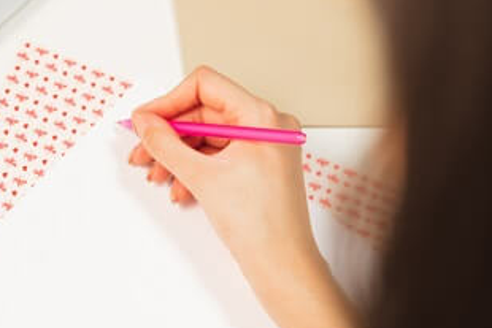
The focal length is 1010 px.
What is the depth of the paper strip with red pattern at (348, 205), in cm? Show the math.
Edges: (303, 165), (390, 223)
Actual span ~ 7.0 cm
Span in the image = sqrt((390 - 303)**2 + (223 - 165)**2) = 105 px
Depth = focal length * actual span / span in the image = 1010 * 7.0 / 105 = 67.3 cm
